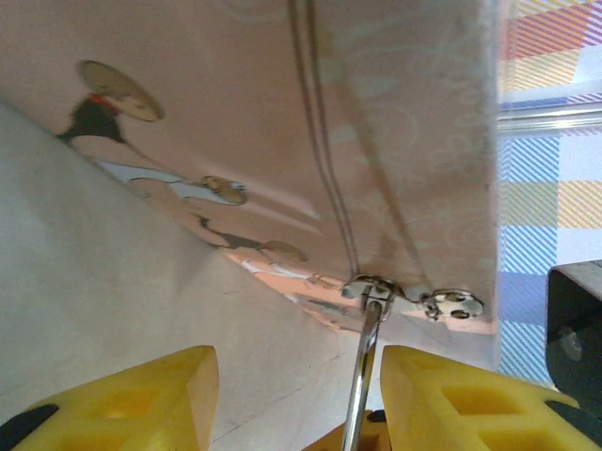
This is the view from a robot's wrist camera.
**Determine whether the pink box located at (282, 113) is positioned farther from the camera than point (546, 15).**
no

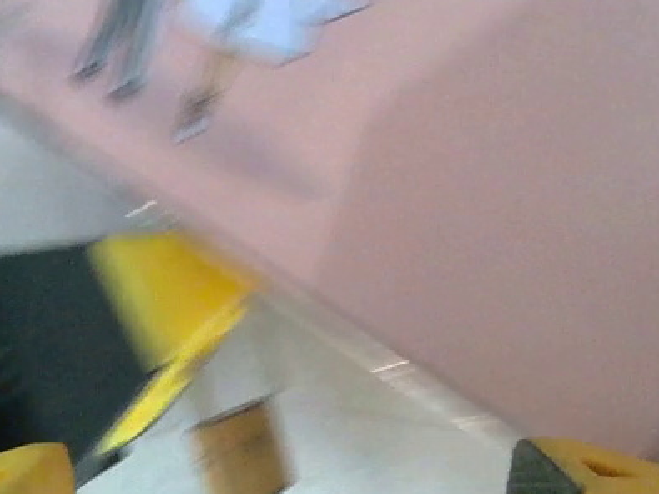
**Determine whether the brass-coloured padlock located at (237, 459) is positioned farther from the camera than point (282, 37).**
yes

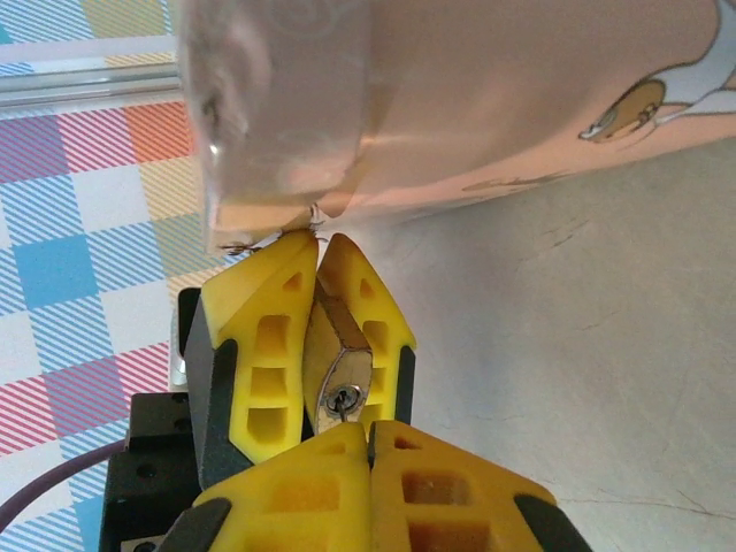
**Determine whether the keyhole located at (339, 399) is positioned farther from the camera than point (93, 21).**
no

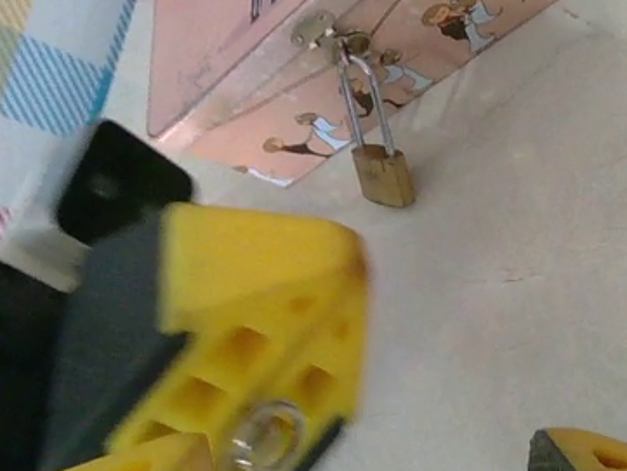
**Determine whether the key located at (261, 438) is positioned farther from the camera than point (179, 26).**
no

